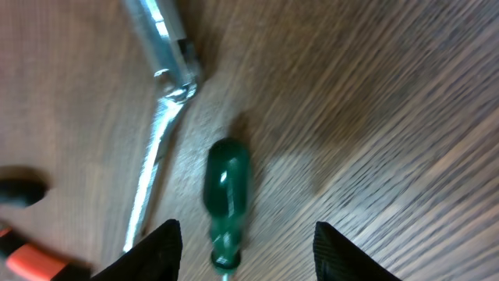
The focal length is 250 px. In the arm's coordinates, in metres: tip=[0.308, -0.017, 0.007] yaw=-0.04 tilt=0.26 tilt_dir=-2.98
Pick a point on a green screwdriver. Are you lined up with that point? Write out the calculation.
Green screwdriver: at (228, 176)
Where the gripper would land: (259, 195)
Error right in the picture ≈ -0.010 m
Error up in the picture ≈ 0.020 m
Picture right, in the arm's axes = (cos(yaw), sin(yaw)) = (cos(-0.04), sin(-0.04)) = (0.999, -0.040)
Picture up, in the arm's axes = (-sin(yaw), cos(yaw)) = (0.040, 0.999)
Move = error right * picture right + error up * picture up = -0.010 * (0.999, -0.040) + 0.020 * (0.040, 0.999) = (-0.009, 0.020) m
Goal = tip + move = (0.308, -0.017) + (-0.009, 0.020) = (0.299, 0.003) m
Length of the move = sqrt((-0.009)^2 + 0.020^2) = 0.022 m
Lined up (within 0.02 m)? 0.022 >= 0.02, so no
